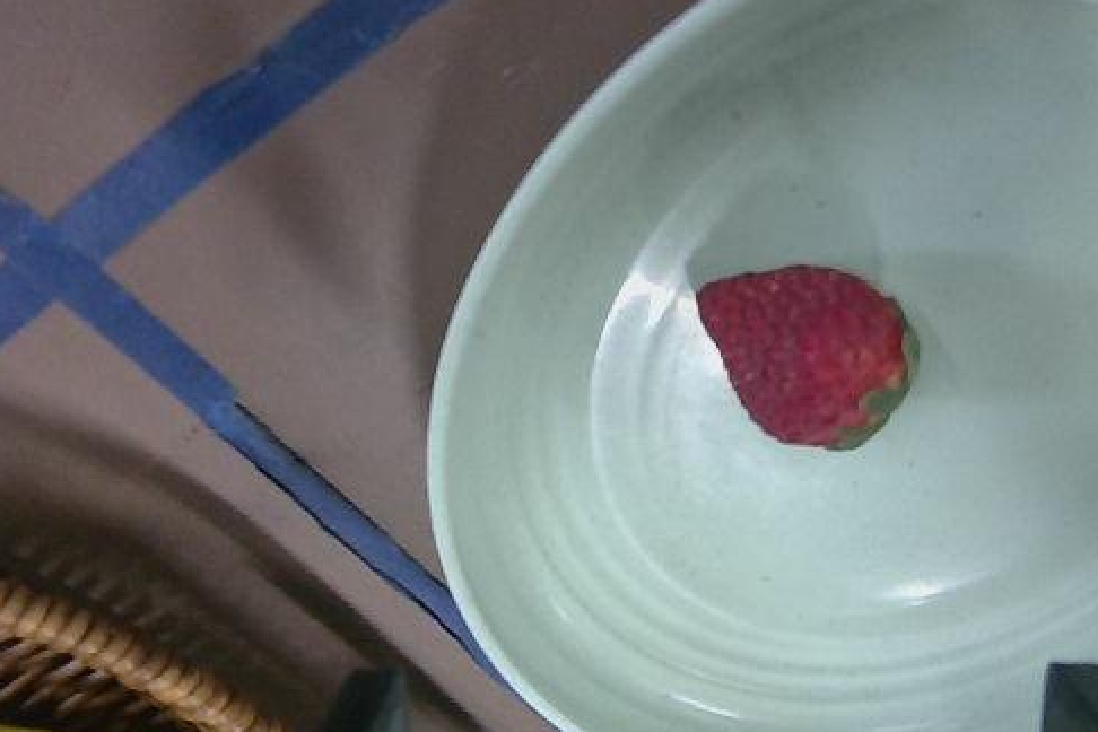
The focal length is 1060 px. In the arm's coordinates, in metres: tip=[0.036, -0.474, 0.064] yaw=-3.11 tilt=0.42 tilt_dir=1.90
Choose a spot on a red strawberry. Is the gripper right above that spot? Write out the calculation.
Red strawberry: at (818, 349)
Going straight down, the gripper lands at: (673, 463)
Gap right in the image ≈ 0.026 m
Gap up in the image ≈ 0.026 m
Image right, in the arm's axes = (cos(yaw), sin(yaw)) = (cos(-3.11), sin(-3.11)) = (-1.000, -0.032)
Image up, in the arm's axes = (-sin(yaw), cos(yaw)) = (0.032, -1.000)
Move = gap right * image right + gap up * image up = 0.026 * (-1.000, -0.032) + 0.026 * (0.032, -1.000) = (-0.025, -0.027) m
New position = tip + move = (0.036, -0.474) + (-0.025, -0.027) = (0.011, -0.501) m
Distance to move = sqrt((-0.025)^2 + (-0.027)^2) = 0.037 m
Lined up (within 0.02 m)? 0.037 >= 0.02, so no
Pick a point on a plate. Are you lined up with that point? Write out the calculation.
Plate: at (1053, 111)
Going straight down, the gripper lands at: (673, 463)
Gap right in the image ≈ 0.064 m
Gap up in the image ≈ 0.064 m
Image right, in the arm's axes = (cos(yaw), sin(yaw)) = (cos(-3.11), sin(-3.11)) = (-1.000, -0.032)
Image up, in the arm's axes = (-sin(yaw), cos(yaw)) = (0.032, -1.000)
Move = gap right * image right + gap up * image up = 0.064 * (-1.000, -0.032) + 0.064 * (0.032, -1.000) = (-0.062, -0.066) m
New position = tip + move = (0.036, -0.474) + (-0.062, -0.066) = (-0.026, -0.540) m
Distance to move = sqrt((-0.062)^2 + (-0.066)^2) = 0.091 m
Lined up (within 0.02 m)? 0.091 >= 0.02, so no
